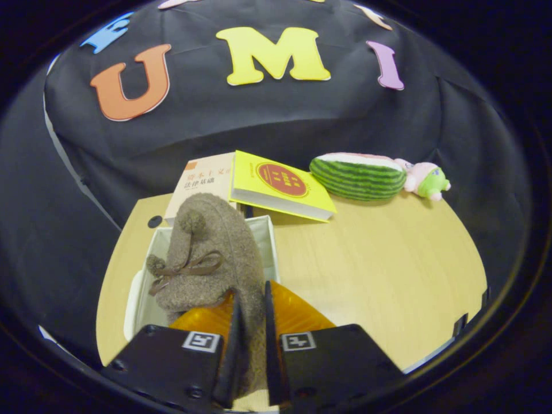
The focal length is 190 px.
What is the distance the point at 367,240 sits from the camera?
0.404m

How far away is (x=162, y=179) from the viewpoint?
0.627 m

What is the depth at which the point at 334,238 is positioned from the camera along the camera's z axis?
0.417 meters

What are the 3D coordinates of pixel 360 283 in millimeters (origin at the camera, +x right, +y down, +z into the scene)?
(179, 176, 319)

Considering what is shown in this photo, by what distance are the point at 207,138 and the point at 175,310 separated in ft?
1.978

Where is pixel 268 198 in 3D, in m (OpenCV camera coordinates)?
(-0.015, -0.021, 0.373)

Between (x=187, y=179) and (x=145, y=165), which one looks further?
(x=145, y=165)

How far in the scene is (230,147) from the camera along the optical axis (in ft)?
1.964

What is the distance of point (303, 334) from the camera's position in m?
0.064

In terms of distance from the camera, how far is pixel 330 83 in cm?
48.0

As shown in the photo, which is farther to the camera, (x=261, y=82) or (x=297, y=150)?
(x=297, y=150)

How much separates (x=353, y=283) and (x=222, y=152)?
0.597 metres

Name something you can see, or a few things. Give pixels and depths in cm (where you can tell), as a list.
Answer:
- shoe (210, 259): 13.1 cm
- open box (270, 241)
- melon toy (359, 176): 43.5 cm

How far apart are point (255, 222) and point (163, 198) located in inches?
18.45

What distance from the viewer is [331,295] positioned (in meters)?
0.310

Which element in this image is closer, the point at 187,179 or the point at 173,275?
the point at 173,275

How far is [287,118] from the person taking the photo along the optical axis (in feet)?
1.842

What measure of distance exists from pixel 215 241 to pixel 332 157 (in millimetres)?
423
